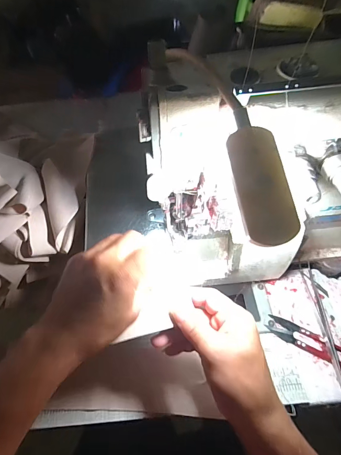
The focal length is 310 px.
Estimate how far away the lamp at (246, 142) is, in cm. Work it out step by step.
Opposite edges: (188, 51), (279, 246)
Real span ~ 15.2 cm
Span in pixels = sqrt((279 - 188)**2 + (246 - 51)**2) = 215 px
Distance from the camera = focal length * real span / span in pixels = 310 * 15.2 / 215 = 21.9 cm
